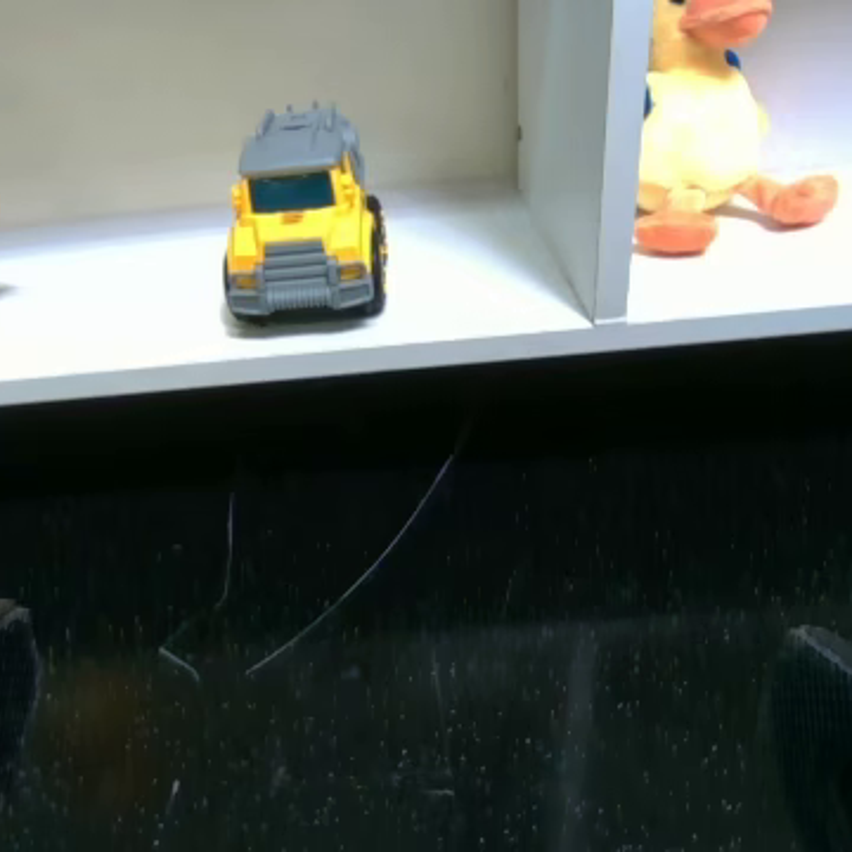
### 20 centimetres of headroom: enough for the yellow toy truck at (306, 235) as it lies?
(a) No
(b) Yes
b

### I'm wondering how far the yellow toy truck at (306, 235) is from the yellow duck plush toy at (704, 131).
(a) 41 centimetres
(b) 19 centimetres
b

